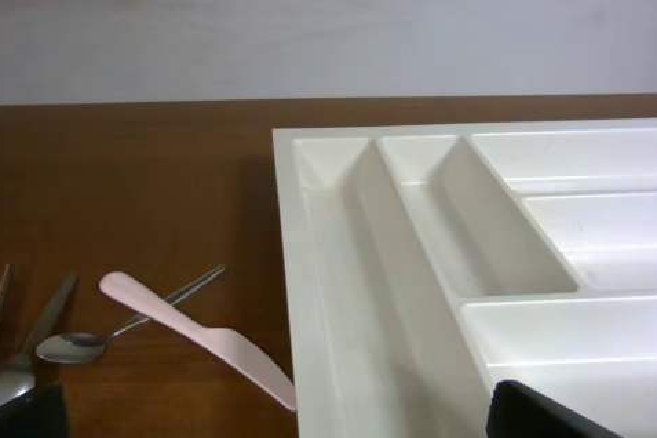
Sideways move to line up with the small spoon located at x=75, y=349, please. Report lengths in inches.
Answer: left 5.1 in
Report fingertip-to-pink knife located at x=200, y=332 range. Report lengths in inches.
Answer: 8.3 in
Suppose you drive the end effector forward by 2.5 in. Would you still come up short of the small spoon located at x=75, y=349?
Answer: yep
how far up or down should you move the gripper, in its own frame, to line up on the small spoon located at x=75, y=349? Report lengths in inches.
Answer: down 4.2 in
